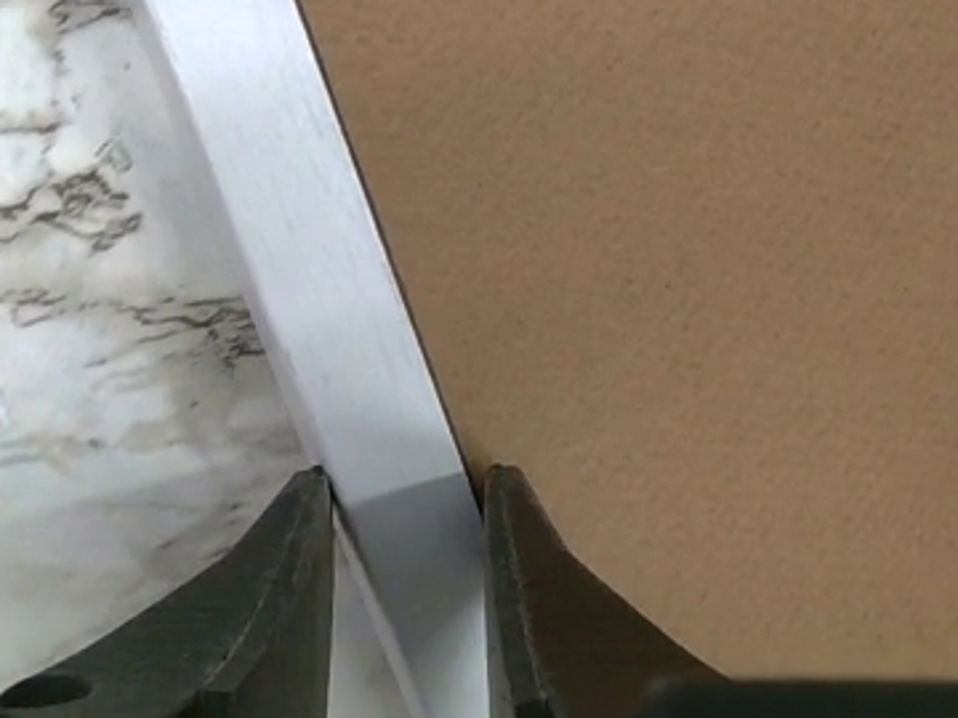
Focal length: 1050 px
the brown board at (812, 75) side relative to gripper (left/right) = Right
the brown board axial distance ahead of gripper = 0.057 m
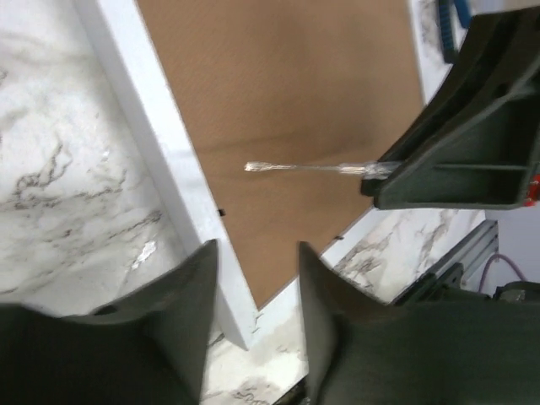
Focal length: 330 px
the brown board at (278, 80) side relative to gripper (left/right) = Right
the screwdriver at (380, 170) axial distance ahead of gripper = 0.052 m
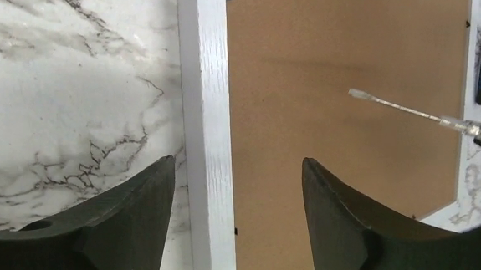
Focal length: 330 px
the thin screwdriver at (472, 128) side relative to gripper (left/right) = Right
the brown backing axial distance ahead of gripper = 0.150 m
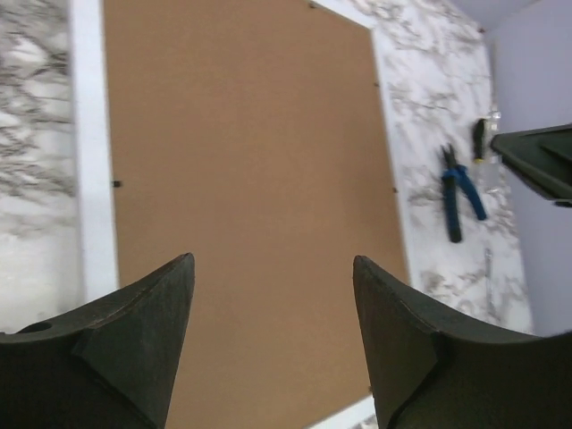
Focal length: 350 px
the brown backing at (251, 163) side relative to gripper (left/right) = Left
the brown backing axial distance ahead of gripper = 0.146 m
